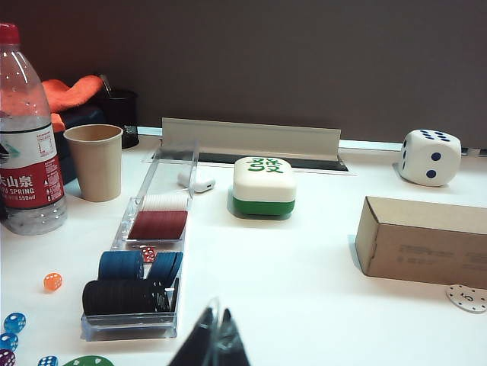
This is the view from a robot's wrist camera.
Operator: On which side, left or right, of the fingers is the brown rectangular box at 412,240?
Robot: right
Operator: the paper cup at 95,144 less than 200 mm from the end effector fingertips
Robot: no
Operator: In the direction the gripper is pointing, how far off is the brown rectangular box at 412,240?
Robot: 222 mm
